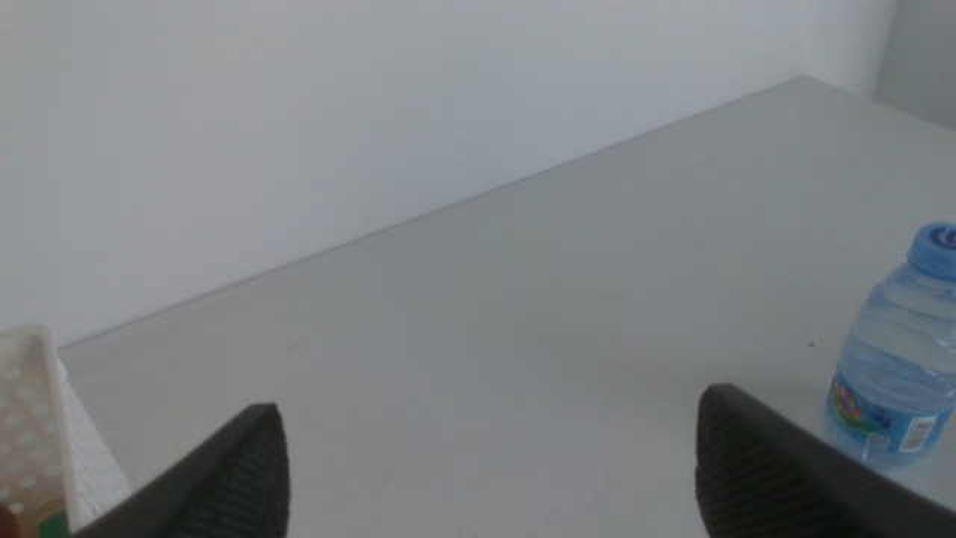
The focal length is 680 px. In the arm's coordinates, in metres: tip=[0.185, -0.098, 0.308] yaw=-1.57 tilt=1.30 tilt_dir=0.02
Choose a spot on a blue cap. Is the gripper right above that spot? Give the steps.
Blue cap: pixel (934, 241)
Going straight down, the gripper lands: below the image
Offset right in the image ≈ 0.230 m
Offset up in the image ≈ 0.218 m
Image right, in the arm's axes = (cos(yaw), sin(yaw)) = (cos(-1.57), sin(-1.57)) = (0.001, -1.000)
Image up, in the arm's axes = (-sin(yaw), cos(yaw)) = (1.000, 0.001)
Move = offset right · image right + offset up · image up = 0.230 · (0.001, -1.000) + 0.218 · (1.000, 0.001) = (0.218, -0.230) m
Goal = tip + move = (0.185, -0.098) + (0.218, -0.230) = (0.403, -0.328) m
Distance to move = √(0.218² + (-0.230)²) = 0.317 m
Lined up (within 0.02 m)? 0.317 ≥ 0.02, so no
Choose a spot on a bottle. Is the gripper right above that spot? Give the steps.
Bottle: pixel (891, 398)
Going straight down, the gripper lands: below the image
Offset right in the image ≈ 0.215 m
Offset up in the image ≈ 0.186 m
Image right, in the arm's axes = (cos(yaw), sin(yaw)) = (cos(-1.57), sin(-1.57)) = (0.001, -1.000)
Image up, in the arm's axes = (-sin(yaw), cos(yaw)) = (1.000, 0.001)
Move = offset right · image right + offset up · image up = 0.215 · (0.001, -1.000) + 0.186 · (1.000, 0.001) = (0.186, -0.215) m
Goal = tip + move = (0.185, -0.098) + (0.186, -0.215) = (0.371, -0.313) m
Distance to move = √(0.186² + (-0.215)²) = 0.284 m
Lined up (within 0.02 m)? 0.284 ≥ 0.02, so no
